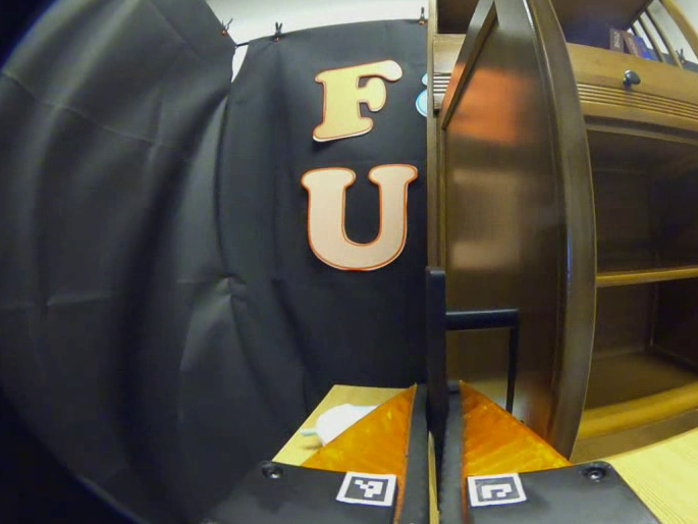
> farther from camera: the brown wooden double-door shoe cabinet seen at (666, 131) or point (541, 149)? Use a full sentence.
Out of the brown wooden double-door shoe cabinet seen at (666, 131) and point (541, 149), the one further from the camera is the brown wooden double-door shoe cabinet seen at (666, 131).
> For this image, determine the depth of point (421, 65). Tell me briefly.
The distance from the camera to point (421, 65) is 802 millimeters.
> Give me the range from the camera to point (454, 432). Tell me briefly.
The depth at point (454, 432) is 90 millimeters.
